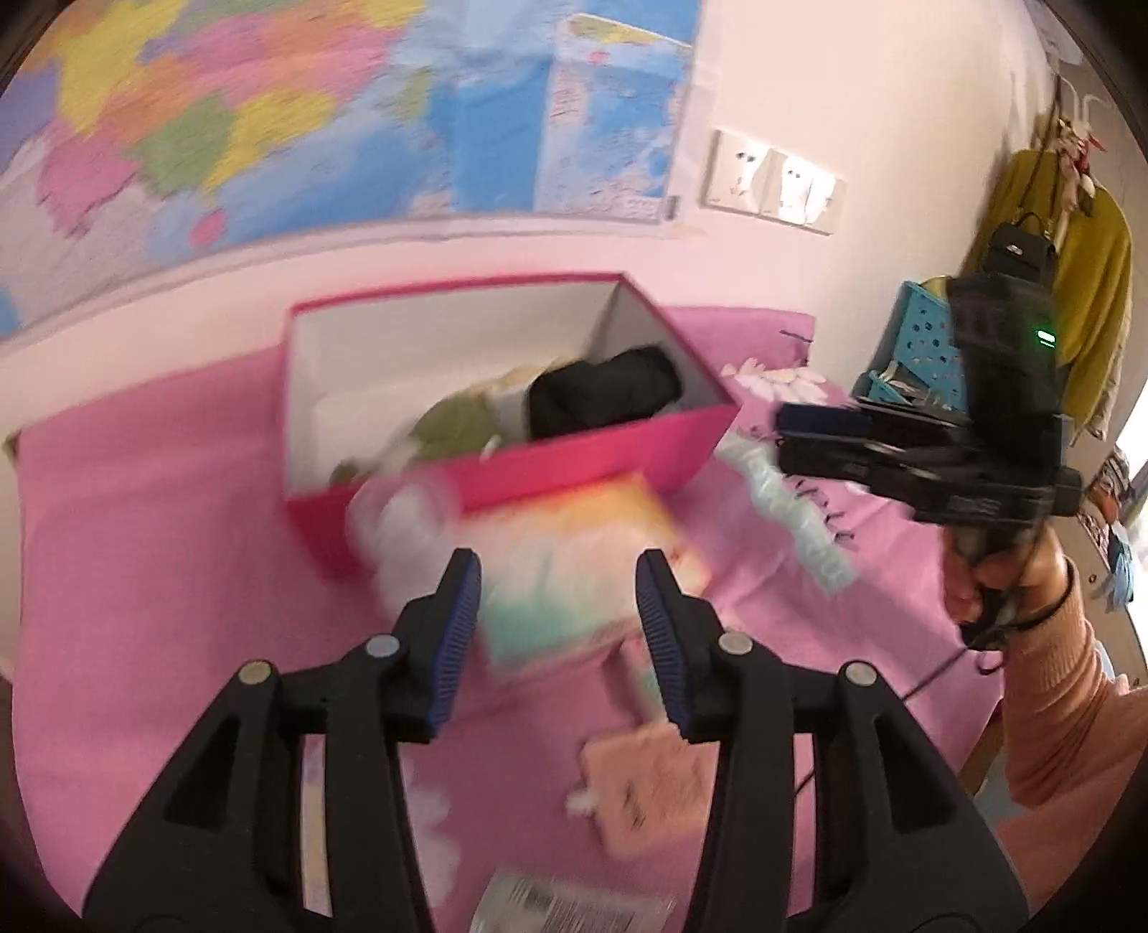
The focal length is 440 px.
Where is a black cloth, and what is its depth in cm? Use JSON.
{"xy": [631, 387], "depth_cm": 24.4}
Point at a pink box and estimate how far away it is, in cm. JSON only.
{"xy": [368, 361], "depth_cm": 32.9}
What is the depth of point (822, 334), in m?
0.61
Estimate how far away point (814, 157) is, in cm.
36.6
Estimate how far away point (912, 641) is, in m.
0.25
